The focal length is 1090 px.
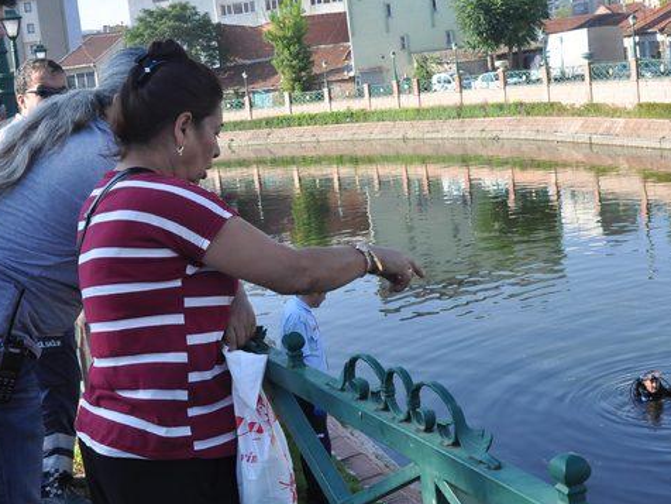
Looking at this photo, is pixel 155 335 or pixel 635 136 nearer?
pixel 155 335

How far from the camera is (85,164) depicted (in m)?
3.06

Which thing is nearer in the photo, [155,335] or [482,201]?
[155,335]

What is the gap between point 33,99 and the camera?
505cm

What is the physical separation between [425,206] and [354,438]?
65.2ft

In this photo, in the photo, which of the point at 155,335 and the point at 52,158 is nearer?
the point at 155,335

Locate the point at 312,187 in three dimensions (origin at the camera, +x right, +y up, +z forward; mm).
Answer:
(-729, 2035, 34171)

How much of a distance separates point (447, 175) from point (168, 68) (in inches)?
1179

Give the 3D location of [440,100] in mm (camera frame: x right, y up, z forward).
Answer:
(4783, 6870, 49417)

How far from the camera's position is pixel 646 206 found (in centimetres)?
2178

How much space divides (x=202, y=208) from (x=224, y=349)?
390 millimetres

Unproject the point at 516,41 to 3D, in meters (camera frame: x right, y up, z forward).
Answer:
(9.67, 11.21, 57.78)

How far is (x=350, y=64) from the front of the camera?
70947mm

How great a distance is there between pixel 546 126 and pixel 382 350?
28.3m

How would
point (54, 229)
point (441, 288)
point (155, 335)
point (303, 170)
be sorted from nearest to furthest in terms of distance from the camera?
point (155, 335)
point (54, 229)
point (441, 288)
point (303, 170)

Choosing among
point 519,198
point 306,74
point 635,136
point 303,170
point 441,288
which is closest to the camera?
point 441,288

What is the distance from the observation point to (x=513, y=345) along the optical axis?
12.5 metres

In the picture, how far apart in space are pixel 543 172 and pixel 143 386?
92.6ft

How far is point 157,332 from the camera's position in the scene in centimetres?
246

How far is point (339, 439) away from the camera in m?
6.33

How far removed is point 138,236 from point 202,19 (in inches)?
2768

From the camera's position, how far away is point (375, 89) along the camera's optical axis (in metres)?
55.1

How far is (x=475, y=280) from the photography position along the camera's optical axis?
16609 mm
